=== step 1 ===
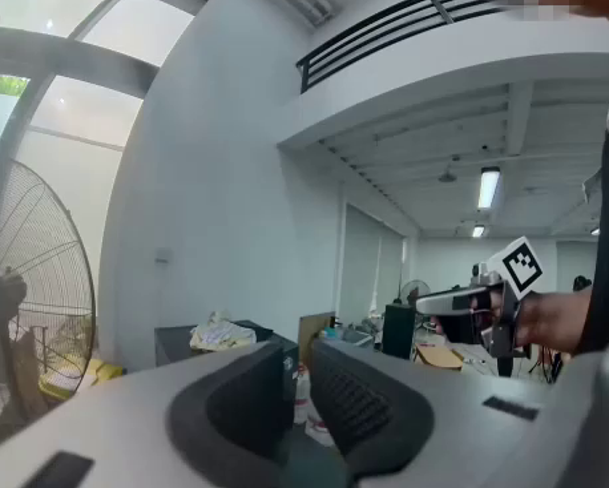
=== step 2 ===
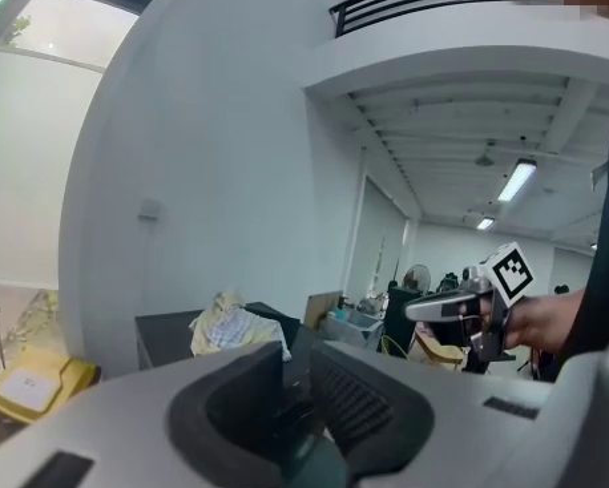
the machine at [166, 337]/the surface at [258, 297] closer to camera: machine at [166, 337]
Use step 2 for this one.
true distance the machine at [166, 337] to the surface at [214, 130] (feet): 3
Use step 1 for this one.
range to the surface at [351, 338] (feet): 7
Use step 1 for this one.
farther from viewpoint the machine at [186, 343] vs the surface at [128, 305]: surface at [128, 305]
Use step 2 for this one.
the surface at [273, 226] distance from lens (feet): 4
